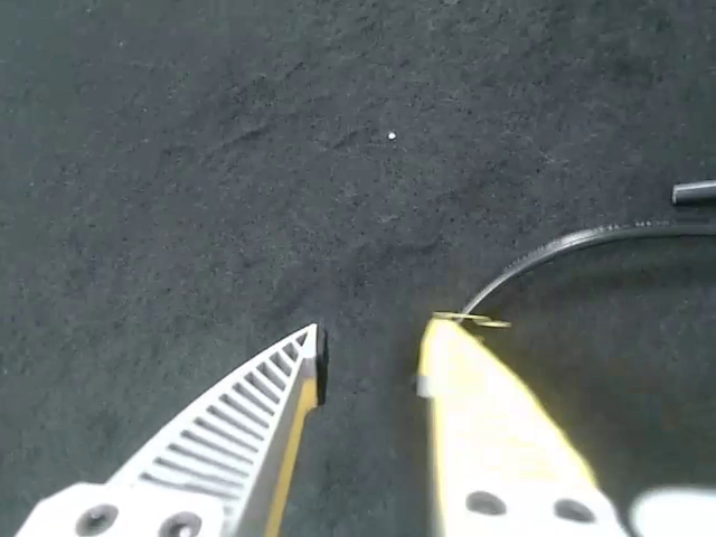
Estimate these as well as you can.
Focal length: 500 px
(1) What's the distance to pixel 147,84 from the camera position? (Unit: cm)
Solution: Depth: 19.3 cm.
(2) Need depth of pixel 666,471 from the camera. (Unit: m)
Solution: Depth: 0.124 m.
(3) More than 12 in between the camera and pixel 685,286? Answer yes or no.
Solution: No.
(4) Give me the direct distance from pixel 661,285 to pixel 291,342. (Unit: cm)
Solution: Best guess: 9.8 cm.
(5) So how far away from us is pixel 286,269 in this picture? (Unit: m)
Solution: Approximately 0.162 m.
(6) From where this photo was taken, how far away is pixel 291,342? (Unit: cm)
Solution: 11.7 cm from the camera.
